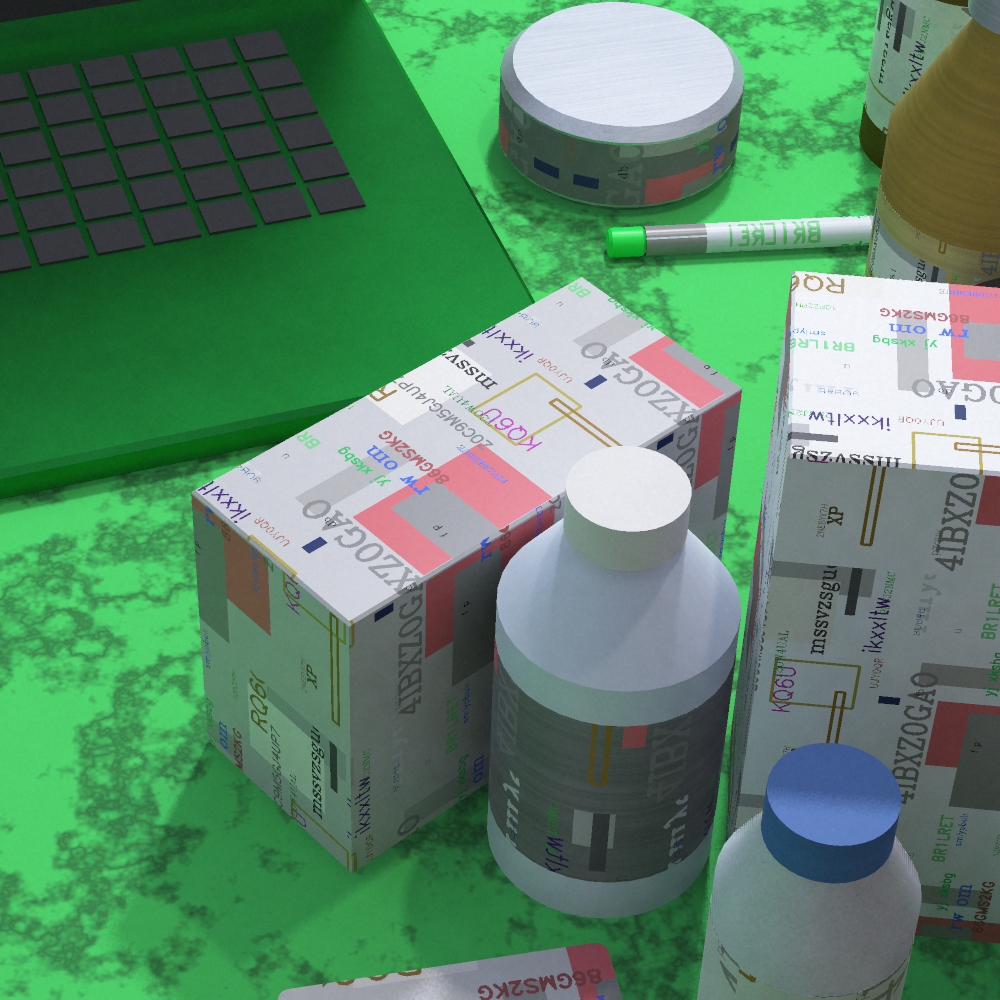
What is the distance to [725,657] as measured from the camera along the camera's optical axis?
2.130ft

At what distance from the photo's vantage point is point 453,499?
26.46 inches

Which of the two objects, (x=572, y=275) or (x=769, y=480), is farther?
(x=572, y=275)

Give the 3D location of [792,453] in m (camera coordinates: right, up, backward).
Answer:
(0.064, 0.010, -0.586)

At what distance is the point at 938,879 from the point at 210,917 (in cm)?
18.8

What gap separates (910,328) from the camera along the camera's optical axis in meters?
0.619

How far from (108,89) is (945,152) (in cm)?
34.2

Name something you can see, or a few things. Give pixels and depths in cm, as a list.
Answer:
- pen (739, 236): 89.9 cm

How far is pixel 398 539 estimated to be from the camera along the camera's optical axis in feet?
2.168

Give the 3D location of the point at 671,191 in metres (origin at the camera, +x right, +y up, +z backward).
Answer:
(0.059, 0.106, -0.915)

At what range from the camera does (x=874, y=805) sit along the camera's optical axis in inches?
23.19

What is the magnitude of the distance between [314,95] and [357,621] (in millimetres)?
352

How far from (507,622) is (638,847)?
0.073 metres

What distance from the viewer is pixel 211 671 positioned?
2.339ft

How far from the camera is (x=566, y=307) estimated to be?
73.0 cm

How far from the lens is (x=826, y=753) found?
600mm

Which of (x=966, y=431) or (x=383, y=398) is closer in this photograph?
(x=966, y=431)
